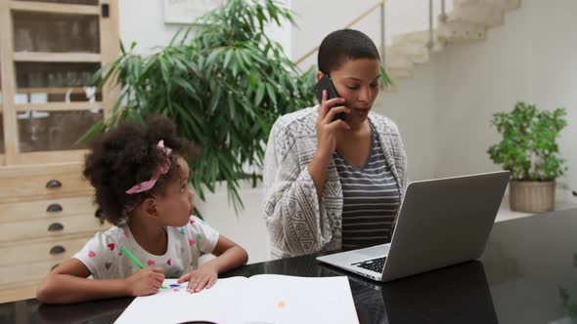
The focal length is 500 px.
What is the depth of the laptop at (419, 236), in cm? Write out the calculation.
Endpoints: (317, 257), (498, 211)
True size: about 34.2 cm
Size in pixels = sqrt((498 - 317)^2 + (257 - 211)^2) = 187 px
Distance = focal length * true size / size in pixels = 500 * 34.2 / 187 = 91.4 cm
